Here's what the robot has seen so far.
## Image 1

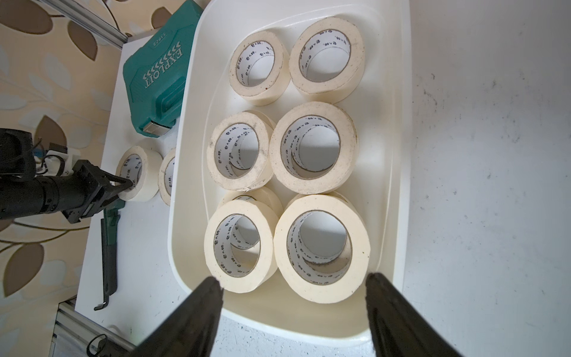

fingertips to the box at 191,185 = 30 cm
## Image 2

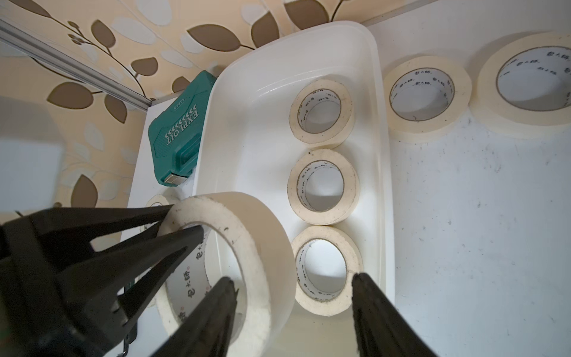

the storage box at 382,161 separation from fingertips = 19 cm
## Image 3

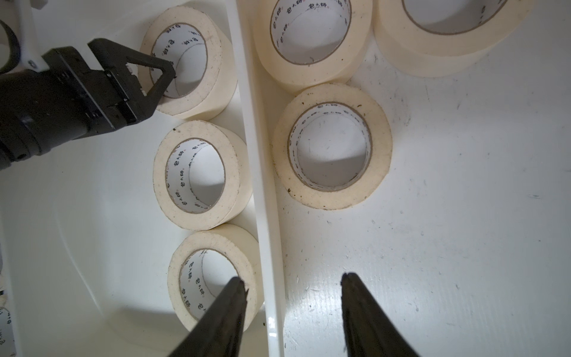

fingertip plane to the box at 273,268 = 4 cm
